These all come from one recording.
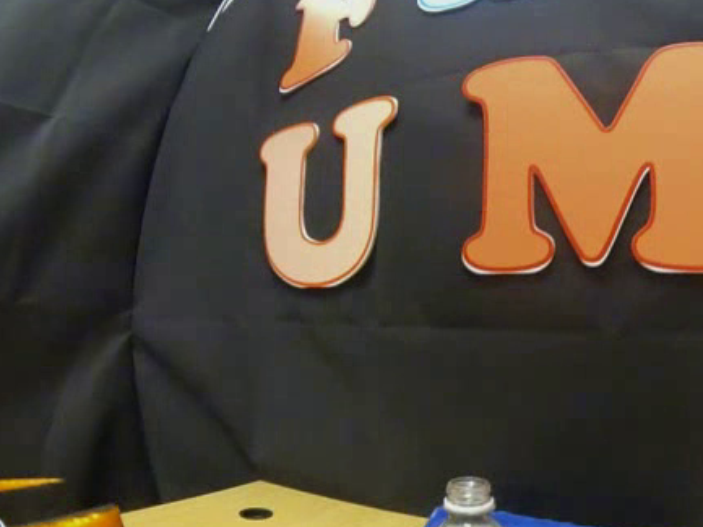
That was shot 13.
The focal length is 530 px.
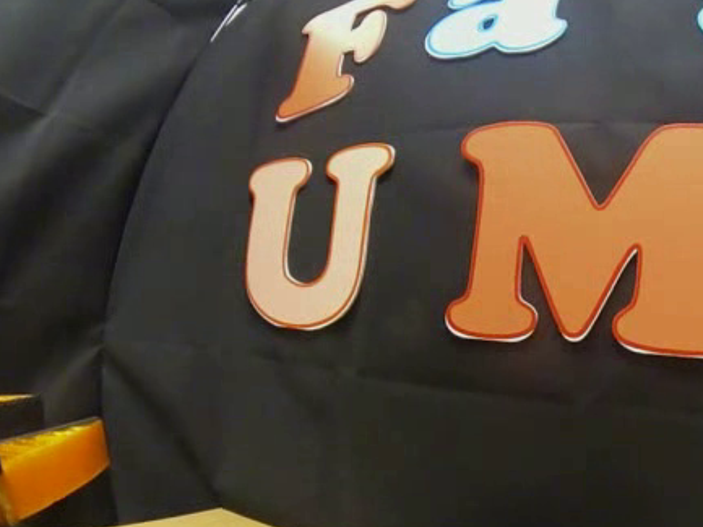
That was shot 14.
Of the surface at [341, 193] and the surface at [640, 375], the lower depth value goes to the surface at [640, 375].
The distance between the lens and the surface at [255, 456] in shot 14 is seven hundred forty millimetres.
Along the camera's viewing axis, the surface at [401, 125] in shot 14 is seven hundred nine millimetres out.
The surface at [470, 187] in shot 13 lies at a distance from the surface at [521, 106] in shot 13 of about one hundred twenty-one millimetres.
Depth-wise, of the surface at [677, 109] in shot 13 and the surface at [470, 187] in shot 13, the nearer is the surface at [677, 109] in shot 13.
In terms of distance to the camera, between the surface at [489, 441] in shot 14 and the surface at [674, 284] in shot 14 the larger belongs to the surface at [489, 441] in shot 14.
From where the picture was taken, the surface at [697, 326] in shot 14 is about four hundred thirteen millimetres away.
